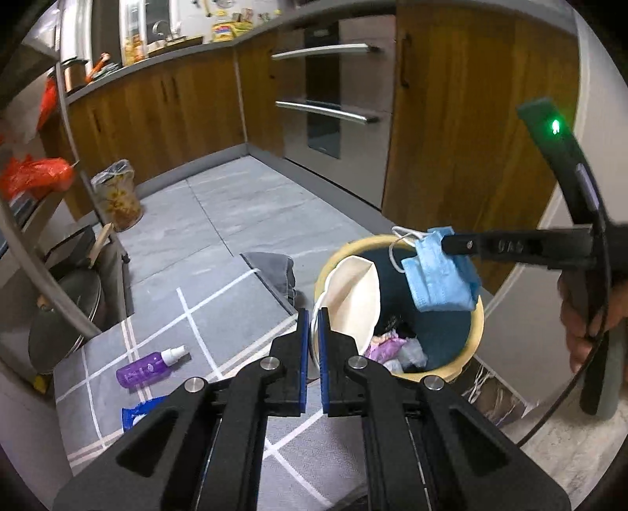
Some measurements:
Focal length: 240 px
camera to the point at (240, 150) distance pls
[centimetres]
140.2

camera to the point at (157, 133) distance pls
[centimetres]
100.2

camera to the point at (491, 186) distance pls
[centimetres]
39.6

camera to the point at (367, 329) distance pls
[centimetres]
14.1

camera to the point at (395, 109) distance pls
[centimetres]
50.6

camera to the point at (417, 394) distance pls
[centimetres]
6.6

